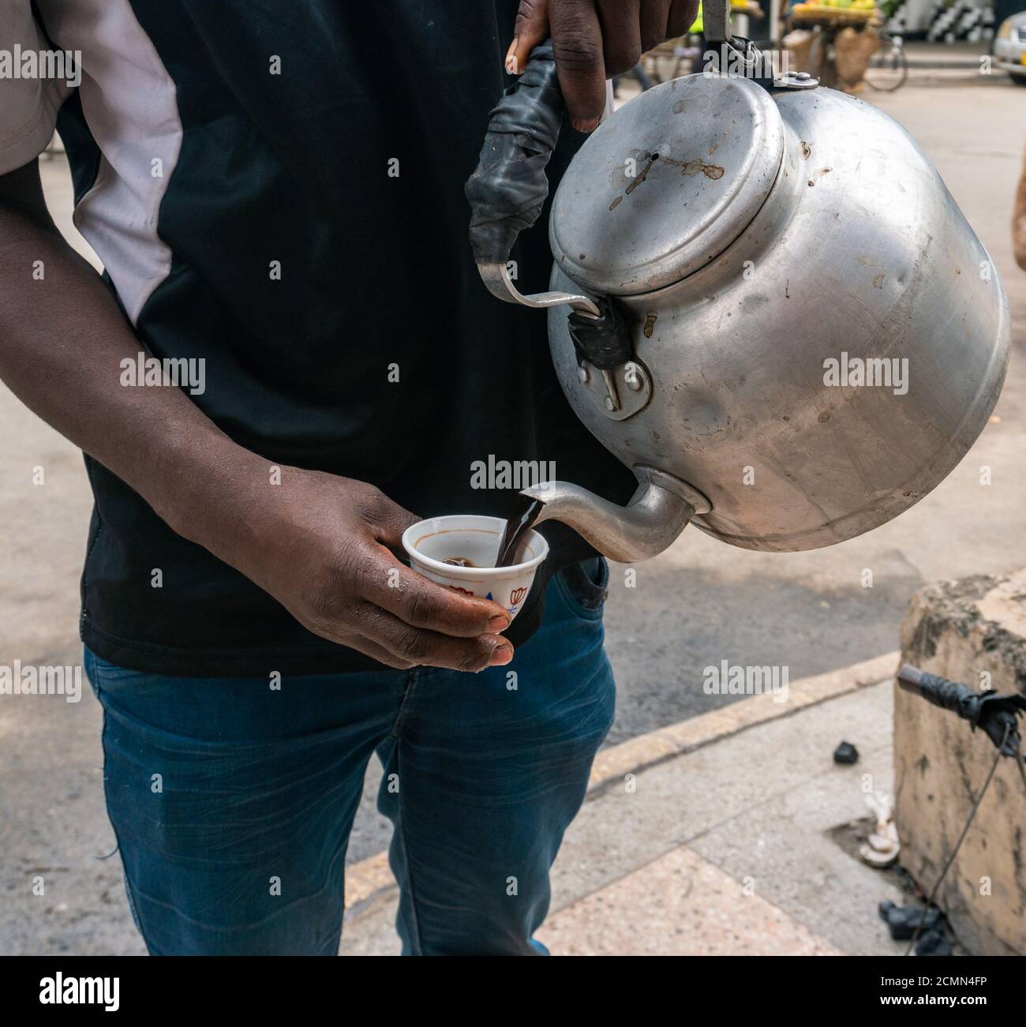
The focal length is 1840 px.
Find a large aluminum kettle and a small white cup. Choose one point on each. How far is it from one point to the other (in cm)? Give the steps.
Large aluminum kettle: pixel (747, 305), depth ≈ 99.1 cm
Small white cup: pixel (479, 552), depth ≈ 104.9 cm
Gap across the image ≈ 19.8 cm
Depth gap = 104.9 - 99.1 = 5.8 cm
Total distance = √(gap across the image² + depth gap²) = √(19.8² + 5.8²) = 20.6 cm
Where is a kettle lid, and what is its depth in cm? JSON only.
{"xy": [667, 183], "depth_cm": 99.9}
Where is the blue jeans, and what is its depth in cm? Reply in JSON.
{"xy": [299, 787], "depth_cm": 115.1}
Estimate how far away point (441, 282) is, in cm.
109.8
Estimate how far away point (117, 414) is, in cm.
104.8
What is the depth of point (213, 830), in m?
1.13
